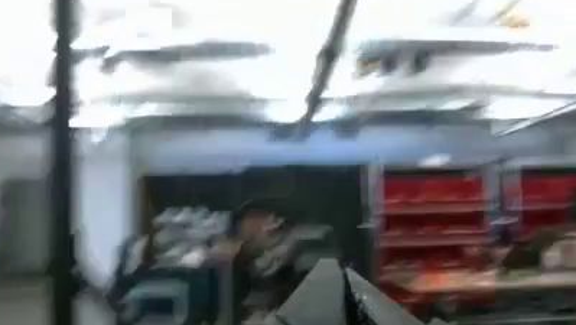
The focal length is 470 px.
> From where this photo was taken, how far away is the point at (552, 246) in metres? Answer in JSON.
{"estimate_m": 3.32}
> Tell me if the point at (198, 218) is nearer to the camera than 6.5 m. Answer in JSON.
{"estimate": true}
> Estimate the true distance between the point at (552, 246) and the point at (198, 218). In metres, please. Answer in JSON.
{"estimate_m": 2.52}
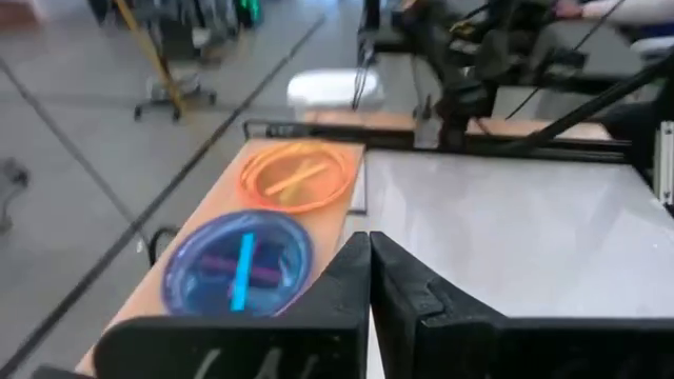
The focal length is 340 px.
> From where this photo was taken, how far away is the point at (79, 119) in metres? Answer in JSON.
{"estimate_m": 2.83}
> Tell me if the point at (238, 113) is nearer to the camera than 2 m. Answer in JSON.
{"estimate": false}
> Estimate the true distance between the point at (535, 45) and the point at (409, 220). In metres, please. Answer in JSON.
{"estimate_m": 0.34}
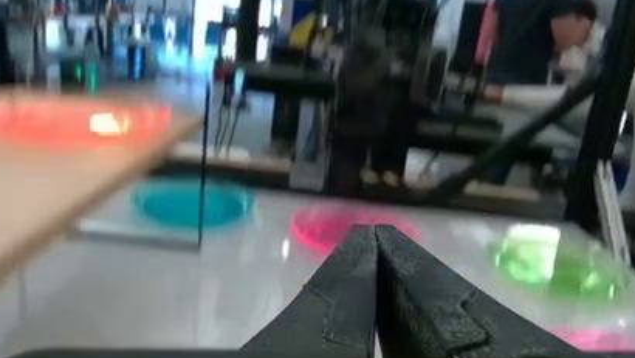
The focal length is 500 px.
> From where this photo was taken, how far away is the point at (99, 271) in metres? Answer in JSON.
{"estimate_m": 0.49}
> Tell me if the point at (449, 165) is nearer to the camera than 0.7 m. Answer in JSON.
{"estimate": false}
> Estimate the true distance between the point at (513, 103) and the point at (426, 211). In metres, please. Answer in JSON.
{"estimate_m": 0.92}
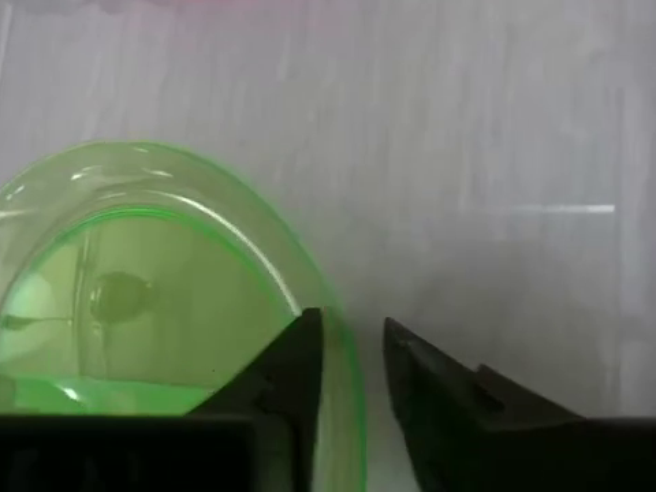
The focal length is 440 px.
> From where this photo was taken, how far away is the point at (196, 105) in metres? Answer in JSON.
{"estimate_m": 0.14}
> Tell me if the point at (473, 30) is nearer to the camera than 0.2 m. Answer in JSON.
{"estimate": true}
> Estimate the true distance between the point at (473, 30) and the point at (455, 469). In metres, please. Answer in JSON.
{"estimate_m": 0.10}
